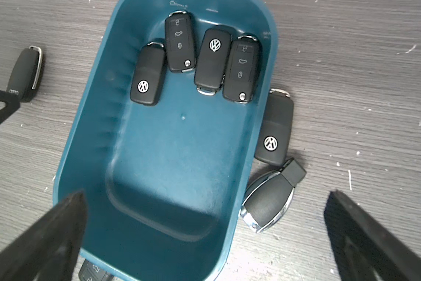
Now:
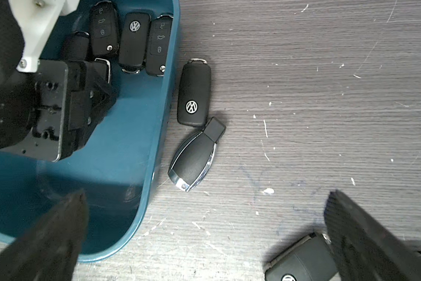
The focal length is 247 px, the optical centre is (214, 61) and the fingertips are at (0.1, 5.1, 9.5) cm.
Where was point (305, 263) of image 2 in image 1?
out of view
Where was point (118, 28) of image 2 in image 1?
[196, 43]
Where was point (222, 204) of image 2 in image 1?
[293, 252]
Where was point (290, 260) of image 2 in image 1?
out of view
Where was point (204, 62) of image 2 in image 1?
[286, 94]
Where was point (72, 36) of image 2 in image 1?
[146, 48]
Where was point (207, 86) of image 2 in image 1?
[289, 122]
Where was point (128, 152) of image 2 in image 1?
[195, 176]
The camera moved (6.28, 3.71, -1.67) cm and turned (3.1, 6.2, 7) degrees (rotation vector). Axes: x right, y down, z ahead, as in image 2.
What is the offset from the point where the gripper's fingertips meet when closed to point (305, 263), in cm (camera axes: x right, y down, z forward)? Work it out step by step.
Same point in image 1: out of view, so can't triangulate
Estimated depth: about 21.6 cm
Right of the camera: about 8.1 cm
Down from the camera: about 16.5 cm
From the fingertips = (right, down, depth) - fingertips = (8.1, 16.5, 21.6) - (0.1, 5.1, 9.5) = (8.0, 11.4, 12.1) cm
Is that point where the fingertips would close? no
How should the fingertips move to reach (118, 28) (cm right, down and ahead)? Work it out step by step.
Same point in image 1: (196, 43)
Lens distortion: small
With the camera's turn undone = (196, 43) rotated by (-3.1, -6.2, -7) degrees = (168, 60)
Shift in x = 168 - 118 = 50 px
Pixels from centre = 168 - 214 = -46 px
Depth = (focal length * move right - pixels from centre * move ahead) / shift = (247 * 6.28 - (-46) * (-1.67)) / 50 = (1551.16 - 76.82) / 50 = 1474.34 / 50 = 29.5 cm
Right of the camera: about -11.3 cm
Down from the camera: about -3.7 cm
From the fingertips = (right, down, depth) - fingertips = (-11.3, -3.7, 29.5) - (0.1, 5.1, 9.5) = (-11.4, -8.8, 20.0) cm
Is that point where the fingertips would close? no
